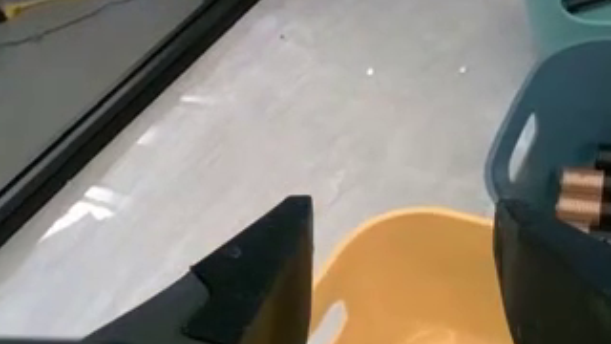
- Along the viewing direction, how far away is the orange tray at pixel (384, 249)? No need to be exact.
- 21cm
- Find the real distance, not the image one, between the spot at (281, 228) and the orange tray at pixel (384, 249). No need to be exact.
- 12cm
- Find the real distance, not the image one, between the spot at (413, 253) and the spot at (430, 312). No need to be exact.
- 3cm
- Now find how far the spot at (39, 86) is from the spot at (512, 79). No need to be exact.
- 233cm
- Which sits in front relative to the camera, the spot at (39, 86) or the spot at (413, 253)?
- The spot at (413, 253)
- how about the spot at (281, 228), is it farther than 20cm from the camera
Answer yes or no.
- No
